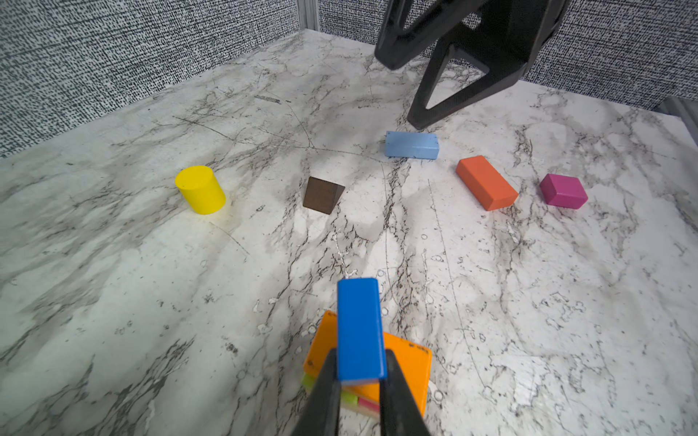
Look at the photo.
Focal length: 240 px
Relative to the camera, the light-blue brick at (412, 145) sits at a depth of 275mm.
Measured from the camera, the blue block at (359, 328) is 79mm away.
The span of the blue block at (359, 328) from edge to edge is 15mm.
